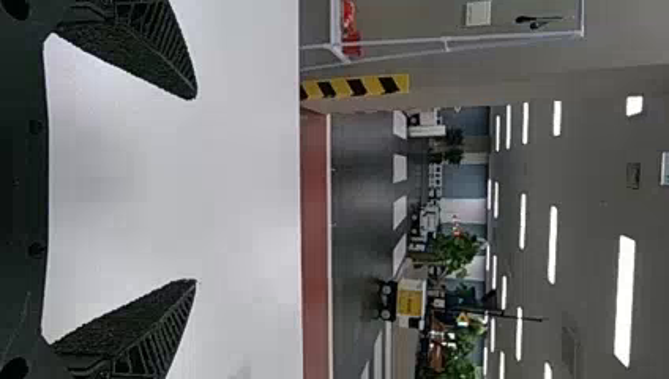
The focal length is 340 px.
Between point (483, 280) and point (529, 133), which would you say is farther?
point (483, 280)

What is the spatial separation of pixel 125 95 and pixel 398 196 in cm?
697.0

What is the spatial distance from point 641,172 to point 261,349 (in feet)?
12.888

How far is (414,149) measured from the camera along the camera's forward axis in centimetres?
983.9

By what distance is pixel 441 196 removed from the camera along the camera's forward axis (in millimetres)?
13427

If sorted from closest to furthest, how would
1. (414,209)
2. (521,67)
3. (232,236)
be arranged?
(232,236)
(521,67)
(414,209)

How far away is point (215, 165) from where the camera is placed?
1.126 ft

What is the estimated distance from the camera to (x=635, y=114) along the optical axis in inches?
125.50

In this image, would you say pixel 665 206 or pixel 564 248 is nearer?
pixel 665 206

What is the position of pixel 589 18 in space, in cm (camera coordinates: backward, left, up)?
(-161.6, -121.6, 81.2)

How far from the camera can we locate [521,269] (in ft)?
25.551

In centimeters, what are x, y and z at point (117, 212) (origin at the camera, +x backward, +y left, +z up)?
(-24.4, 15.6, -1.8)

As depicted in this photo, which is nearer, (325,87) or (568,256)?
(325,87)

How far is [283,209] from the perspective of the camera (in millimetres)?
479

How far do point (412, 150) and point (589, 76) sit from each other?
301.52 inches

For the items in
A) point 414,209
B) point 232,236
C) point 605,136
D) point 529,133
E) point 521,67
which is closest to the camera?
point 232,236

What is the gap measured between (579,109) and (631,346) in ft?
9.637

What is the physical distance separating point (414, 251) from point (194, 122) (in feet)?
28.394

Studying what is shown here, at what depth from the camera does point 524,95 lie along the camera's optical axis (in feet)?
7.059

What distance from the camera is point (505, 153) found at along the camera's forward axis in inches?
388.43

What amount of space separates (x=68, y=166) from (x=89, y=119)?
0.034 m

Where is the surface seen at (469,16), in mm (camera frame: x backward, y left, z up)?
(-1784, -709, 902)

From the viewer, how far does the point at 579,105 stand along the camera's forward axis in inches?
179.46
